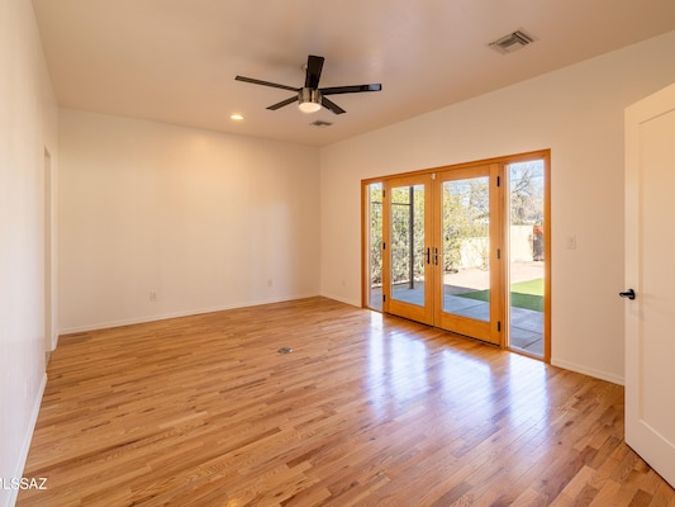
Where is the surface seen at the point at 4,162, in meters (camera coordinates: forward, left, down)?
(1.85, 1.68, -0.46)

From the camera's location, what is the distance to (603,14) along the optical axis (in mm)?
2552

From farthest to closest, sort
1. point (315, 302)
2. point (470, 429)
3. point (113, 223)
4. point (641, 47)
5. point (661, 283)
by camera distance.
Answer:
point (315, 302) → point (113, 223) → point (641, 47) → point (470, 429) → point (661, 283)

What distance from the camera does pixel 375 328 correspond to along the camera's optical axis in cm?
495

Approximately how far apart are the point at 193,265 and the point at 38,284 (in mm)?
2705

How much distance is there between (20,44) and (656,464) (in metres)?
4.56

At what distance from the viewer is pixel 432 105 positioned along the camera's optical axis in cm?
456

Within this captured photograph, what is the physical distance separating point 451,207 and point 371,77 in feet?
6.38

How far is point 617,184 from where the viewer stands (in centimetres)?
308

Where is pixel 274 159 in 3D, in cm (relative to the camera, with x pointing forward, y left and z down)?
(650, 114, -172)

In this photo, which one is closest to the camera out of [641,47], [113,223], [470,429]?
[470,429]

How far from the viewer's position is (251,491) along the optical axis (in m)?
1.92

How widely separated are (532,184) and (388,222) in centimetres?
227

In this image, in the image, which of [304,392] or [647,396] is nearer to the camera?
[647,396]

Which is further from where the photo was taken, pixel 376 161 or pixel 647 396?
pixel 376 161

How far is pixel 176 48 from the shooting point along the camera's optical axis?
124 inches

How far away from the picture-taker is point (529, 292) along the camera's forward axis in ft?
21.1

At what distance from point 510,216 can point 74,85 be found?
5.11 m

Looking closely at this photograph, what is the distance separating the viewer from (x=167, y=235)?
553cm

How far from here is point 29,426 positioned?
8.06 ft

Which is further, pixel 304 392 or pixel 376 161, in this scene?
pixel 376 161

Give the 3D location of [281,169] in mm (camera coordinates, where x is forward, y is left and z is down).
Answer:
(6600, 1018, -1557)

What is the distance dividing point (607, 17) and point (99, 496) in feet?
14.8
